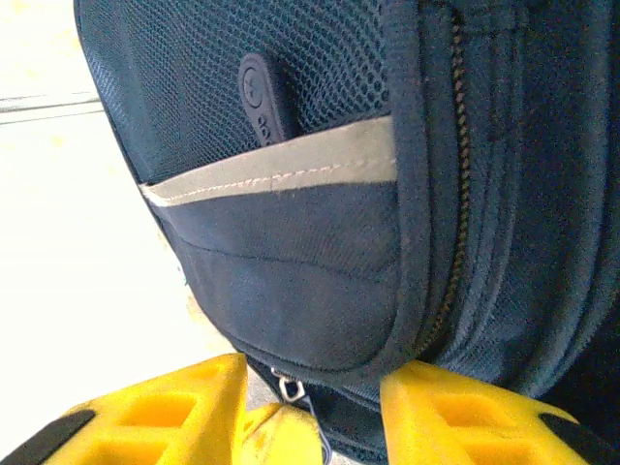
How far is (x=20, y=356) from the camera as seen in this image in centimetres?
54.3

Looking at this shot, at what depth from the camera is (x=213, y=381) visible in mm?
75

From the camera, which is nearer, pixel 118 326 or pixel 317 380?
pixel 317 380

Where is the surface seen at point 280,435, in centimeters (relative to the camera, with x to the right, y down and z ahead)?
(-1.1, 6.7, 12.3)

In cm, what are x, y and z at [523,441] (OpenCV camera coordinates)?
(3.2, 3.3, 5.8)

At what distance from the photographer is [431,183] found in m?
0.06

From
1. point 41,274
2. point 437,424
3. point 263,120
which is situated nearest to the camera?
point 437,424

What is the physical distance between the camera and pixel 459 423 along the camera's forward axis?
7.2 cm

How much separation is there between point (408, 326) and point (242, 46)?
68mm

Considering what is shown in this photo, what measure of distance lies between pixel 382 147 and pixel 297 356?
0.215ft

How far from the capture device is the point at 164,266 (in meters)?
0.67

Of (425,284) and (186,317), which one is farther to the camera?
(186,317)

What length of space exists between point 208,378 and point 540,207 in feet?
0.23

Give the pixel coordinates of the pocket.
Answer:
[291, 281]

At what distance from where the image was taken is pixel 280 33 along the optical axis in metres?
0.07

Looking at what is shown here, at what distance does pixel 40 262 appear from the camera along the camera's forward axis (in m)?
0.58

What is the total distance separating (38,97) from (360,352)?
2.377 ft

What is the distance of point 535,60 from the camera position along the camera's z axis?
5.8 cm
